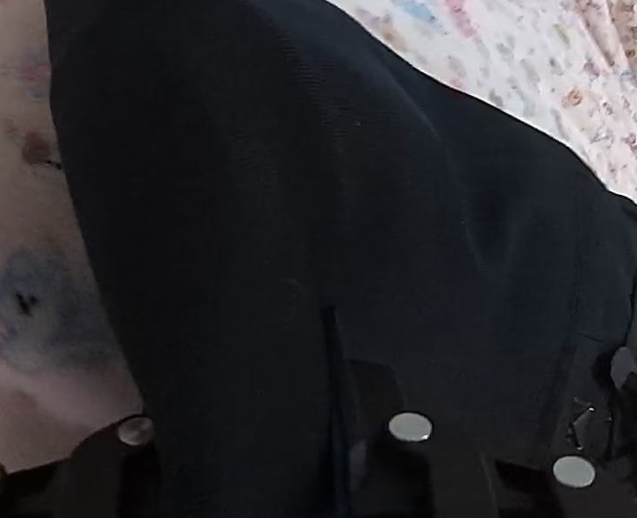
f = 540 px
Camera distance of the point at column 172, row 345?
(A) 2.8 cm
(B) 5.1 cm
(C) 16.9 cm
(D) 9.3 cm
D
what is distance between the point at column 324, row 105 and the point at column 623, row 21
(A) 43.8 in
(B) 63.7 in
A
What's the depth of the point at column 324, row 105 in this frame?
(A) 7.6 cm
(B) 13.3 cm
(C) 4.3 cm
B
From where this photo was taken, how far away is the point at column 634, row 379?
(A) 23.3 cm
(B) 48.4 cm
A
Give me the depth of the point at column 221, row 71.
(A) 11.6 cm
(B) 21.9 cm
A
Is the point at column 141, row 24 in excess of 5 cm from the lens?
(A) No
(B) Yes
B
